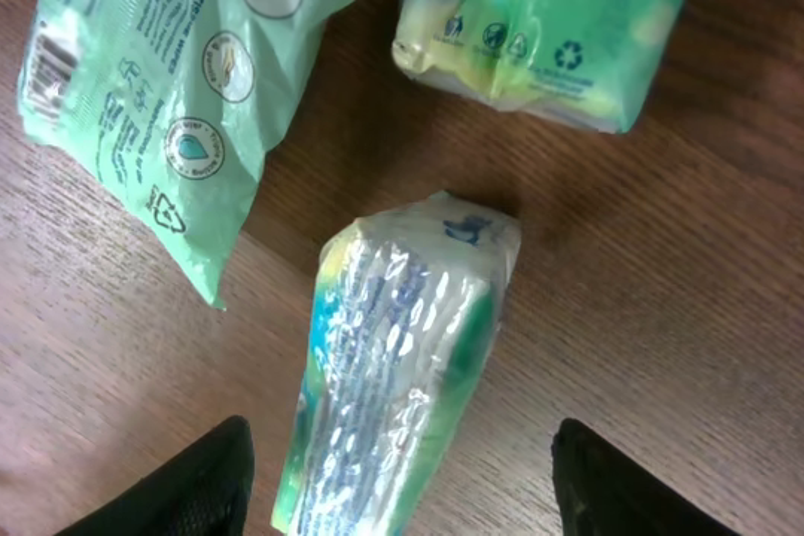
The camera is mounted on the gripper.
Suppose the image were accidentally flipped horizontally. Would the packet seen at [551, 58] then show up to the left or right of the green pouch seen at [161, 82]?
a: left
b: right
a: left
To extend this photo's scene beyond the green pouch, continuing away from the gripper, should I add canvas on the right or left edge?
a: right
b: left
b: left
